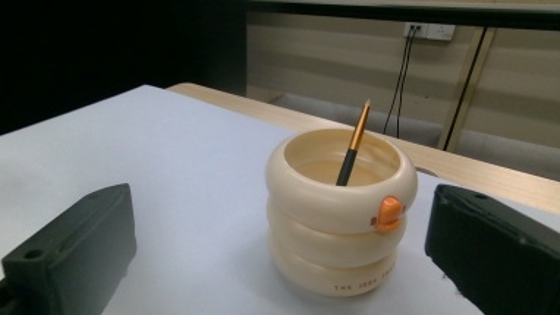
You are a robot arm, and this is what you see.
What would you say the width of the cream ringed holder located at x=340, y=210 is? No need to be exact.
9 centimetres
Tell me how far into the scene the cream ringed holder located at x=340, y=210 sits, measured from the camera. No need to be exact.
19 centimetres
